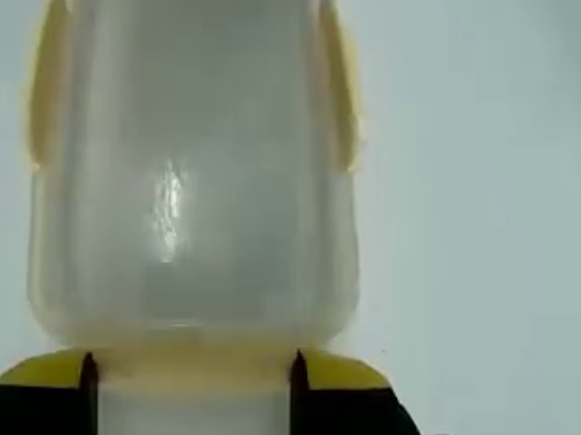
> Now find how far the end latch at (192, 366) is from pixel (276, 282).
approx. 3.8 cm
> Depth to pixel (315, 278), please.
approx. 13.3 cm
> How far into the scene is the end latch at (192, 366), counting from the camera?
approx. 11.0 cm
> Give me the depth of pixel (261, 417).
approx. 13.6 cm
